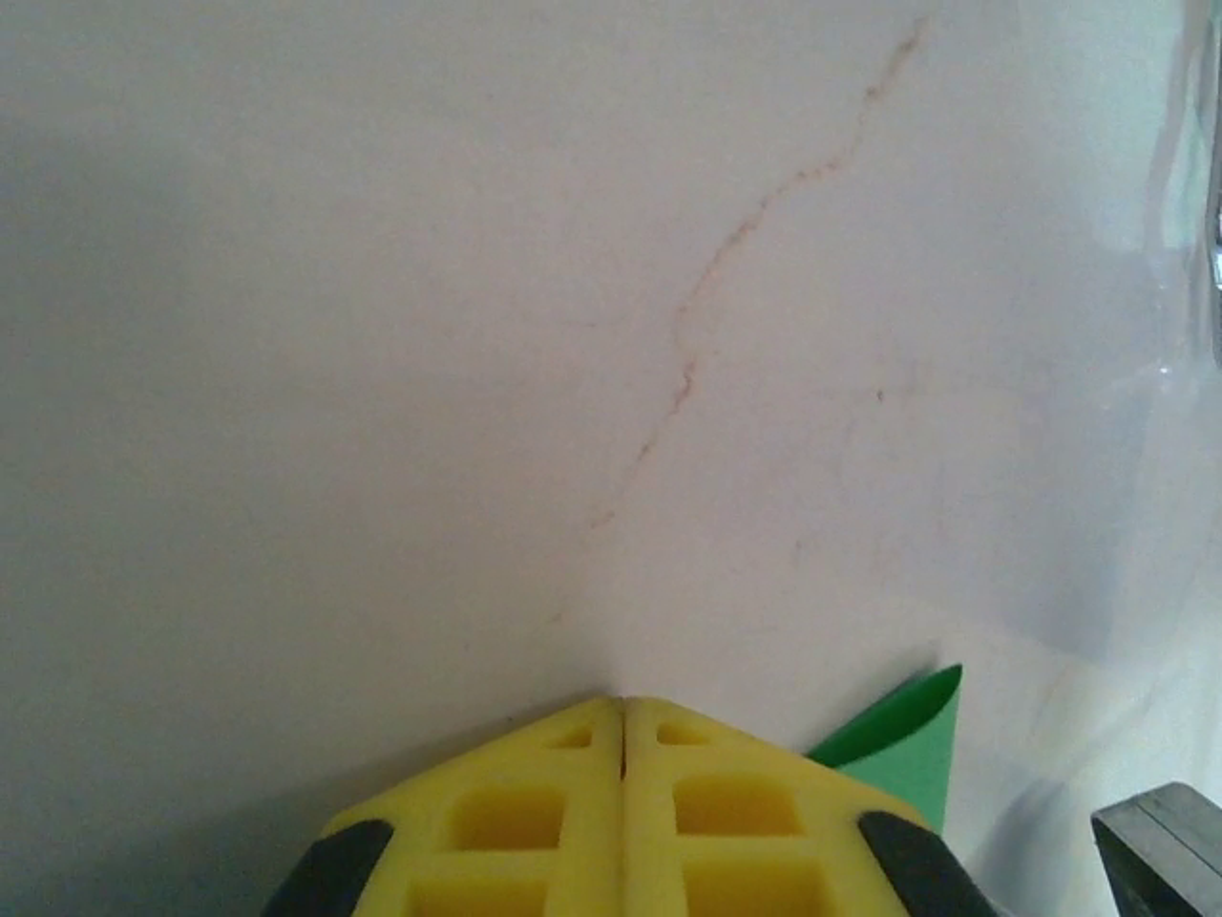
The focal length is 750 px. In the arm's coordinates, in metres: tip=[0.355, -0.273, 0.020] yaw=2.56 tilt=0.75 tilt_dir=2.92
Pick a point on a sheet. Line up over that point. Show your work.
Sheet: pixel (898, 736)
Spot straight below the gripper: (615, 731)
Error right in the image ≈ 0.061 m
Error up in the image ≈ -0.024 m
Image right, in the arm's axes = (cos(yaw), sin(yaw)) = (cos(2.56), sin(2.56)) = (-0.836, 0.549)
Image up, in the arm's axes = (-sin(yaw), cos(yaw)) = (-0.549, -0.836)
Move = error right * image right + error up * image up = 0.061 * (-0.836, 0.549) + (-0.024) * (-0.549, -0.836) = (-0.038, 0.054) m
Target = tip + move = (0.355, -0.273) + (-0.038, 0.054) = (0.317, -0.219) m
Length of the move = sqrt((-0.038)^2 + 0.054^2) = 0.066 m
Lined up before moving (within 0.02 m)? 0.066 >= 0.02, so no
